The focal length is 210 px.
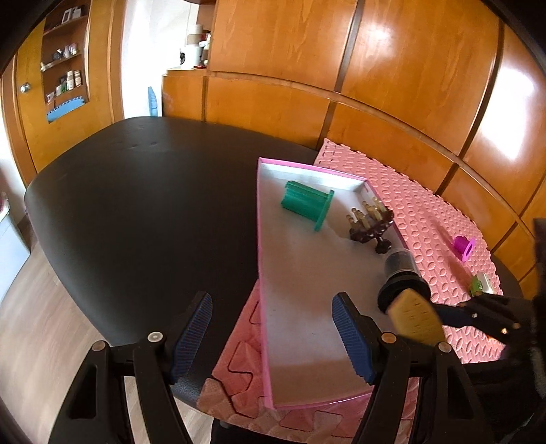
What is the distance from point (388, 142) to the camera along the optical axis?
0.45 m

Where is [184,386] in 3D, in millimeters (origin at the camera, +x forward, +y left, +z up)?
(140, 77, -131)

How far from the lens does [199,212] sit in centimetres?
28.8

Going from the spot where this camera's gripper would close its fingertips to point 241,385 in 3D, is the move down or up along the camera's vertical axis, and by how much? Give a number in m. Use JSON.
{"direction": "down", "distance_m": 0.080}

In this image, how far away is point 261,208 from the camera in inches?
10.22

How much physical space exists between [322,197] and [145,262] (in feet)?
0.75

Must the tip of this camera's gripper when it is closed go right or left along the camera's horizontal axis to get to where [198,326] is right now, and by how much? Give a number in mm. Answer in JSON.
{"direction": "left", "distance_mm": 35}

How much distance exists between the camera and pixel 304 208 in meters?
0.25

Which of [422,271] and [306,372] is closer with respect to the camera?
[306,372]

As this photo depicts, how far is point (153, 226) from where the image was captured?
26.0cm

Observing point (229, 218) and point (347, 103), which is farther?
point (347, 103)

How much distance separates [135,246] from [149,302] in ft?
0.28

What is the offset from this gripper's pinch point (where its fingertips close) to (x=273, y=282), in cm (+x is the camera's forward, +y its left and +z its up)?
(6.6, -0.2, -0.7)

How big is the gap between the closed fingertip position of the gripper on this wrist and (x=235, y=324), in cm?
8.1

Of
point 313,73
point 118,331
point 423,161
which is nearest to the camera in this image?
point 118,331

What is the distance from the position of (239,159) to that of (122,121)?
1.995 feet

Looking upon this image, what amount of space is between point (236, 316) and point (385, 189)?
1.235ft

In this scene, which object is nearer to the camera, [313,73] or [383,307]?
[383,307]

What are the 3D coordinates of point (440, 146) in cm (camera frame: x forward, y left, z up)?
(38.0, -44.5, 24.4)

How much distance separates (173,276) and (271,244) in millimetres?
116

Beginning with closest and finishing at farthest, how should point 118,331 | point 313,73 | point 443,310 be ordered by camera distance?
point 443,310
point 118,331
point 313,73

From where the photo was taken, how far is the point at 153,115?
641mm

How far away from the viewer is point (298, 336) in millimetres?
166

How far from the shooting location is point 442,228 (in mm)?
352

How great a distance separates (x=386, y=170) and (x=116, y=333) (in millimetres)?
608

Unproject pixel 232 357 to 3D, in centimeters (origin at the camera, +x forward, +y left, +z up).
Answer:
(14.9, 3.2, -9.6)

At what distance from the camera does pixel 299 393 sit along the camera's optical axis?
13.2 cm
